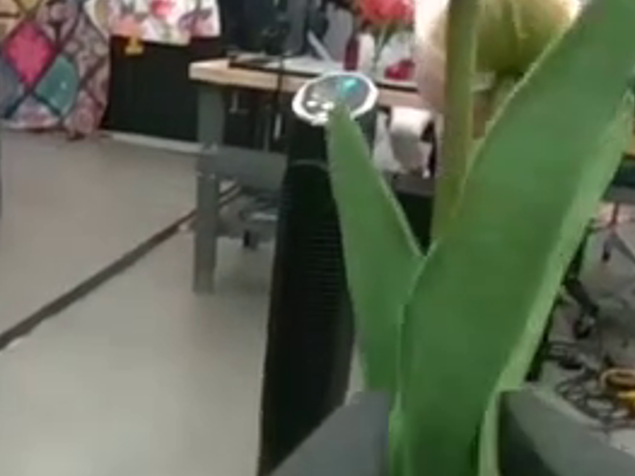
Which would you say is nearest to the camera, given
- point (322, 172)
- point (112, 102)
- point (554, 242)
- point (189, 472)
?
point (554, 242)

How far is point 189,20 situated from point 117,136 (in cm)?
84.5

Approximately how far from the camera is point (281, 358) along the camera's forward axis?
4.045 ft

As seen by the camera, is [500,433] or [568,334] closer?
[500,433]

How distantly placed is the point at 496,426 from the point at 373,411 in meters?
0.019

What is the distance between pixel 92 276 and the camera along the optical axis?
2.995m

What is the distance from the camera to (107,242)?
3.389m

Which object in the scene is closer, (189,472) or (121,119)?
(189,472)

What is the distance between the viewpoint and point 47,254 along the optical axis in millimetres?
3171

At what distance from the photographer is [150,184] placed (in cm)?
430.9

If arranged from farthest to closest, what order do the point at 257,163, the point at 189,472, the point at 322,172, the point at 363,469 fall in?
1. the point at 257,163
2. the point at 189,472
3. the point at 322,172
4. the point at 363,469

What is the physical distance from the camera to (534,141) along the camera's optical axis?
0.101 m

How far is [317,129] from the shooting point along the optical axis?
108.7 centimetres

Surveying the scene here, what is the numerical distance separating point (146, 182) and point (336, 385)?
10.817 ft

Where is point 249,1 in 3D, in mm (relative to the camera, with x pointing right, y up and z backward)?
(-274, 994, -3429)

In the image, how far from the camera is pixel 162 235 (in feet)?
11.633

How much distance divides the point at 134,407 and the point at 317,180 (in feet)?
4.178

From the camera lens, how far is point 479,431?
104mm

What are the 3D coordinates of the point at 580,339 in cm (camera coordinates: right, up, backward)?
(100.2, -38.4, -287.8)

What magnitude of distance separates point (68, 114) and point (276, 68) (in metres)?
2.591

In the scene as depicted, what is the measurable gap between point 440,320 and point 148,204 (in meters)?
3.944

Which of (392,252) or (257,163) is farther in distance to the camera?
(257,163)

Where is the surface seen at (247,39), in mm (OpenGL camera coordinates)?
(-279, 816, -3360)
